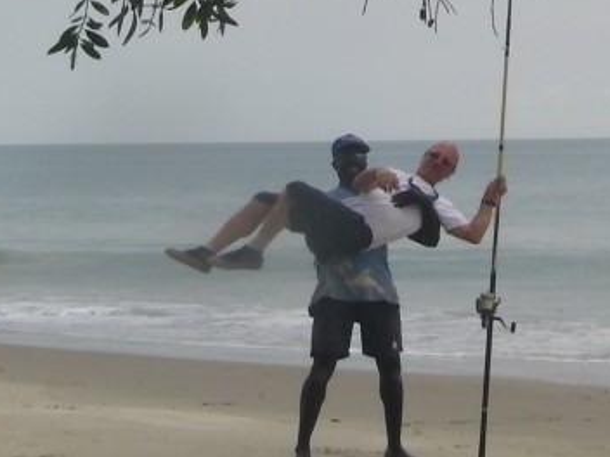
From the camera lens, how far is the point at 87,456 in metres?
8.02

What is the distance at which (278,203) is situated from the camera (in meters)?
6.77

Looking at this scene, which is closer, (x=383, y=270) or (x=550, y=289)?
(x=383, y=270)

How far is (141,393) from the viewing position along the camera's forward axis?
40.8 ft

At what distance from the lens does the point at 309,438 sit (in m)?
7.84

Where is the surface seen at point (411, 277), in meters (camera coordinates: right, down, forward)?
(1.61, 0.75, 24.41)

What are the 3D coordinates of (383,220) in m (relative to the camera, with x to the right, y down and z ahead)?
(0.36, -0.04, 7.27)

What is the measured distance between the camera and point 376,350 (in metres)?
7.49

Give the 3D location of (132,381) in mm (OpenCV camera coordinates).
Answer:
(-1385, 1237, 13253)

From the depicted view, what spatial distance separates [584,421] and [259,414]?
2.21m

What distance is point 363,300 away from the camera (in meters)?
7.43

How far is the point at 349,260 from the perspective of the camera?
24.3 ft

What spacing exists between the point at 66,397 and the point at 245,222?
575 cm

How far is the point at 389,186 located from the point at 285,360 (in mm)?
7676

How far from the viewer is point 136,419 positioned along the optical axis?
964 centimetres

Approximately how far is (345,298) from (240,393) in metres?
5.03

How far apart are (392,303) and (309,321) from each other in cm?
1111

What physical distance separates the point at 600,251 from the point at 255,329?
14197 mm

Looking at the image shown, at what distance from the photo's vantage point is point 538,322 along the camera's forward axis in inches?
730
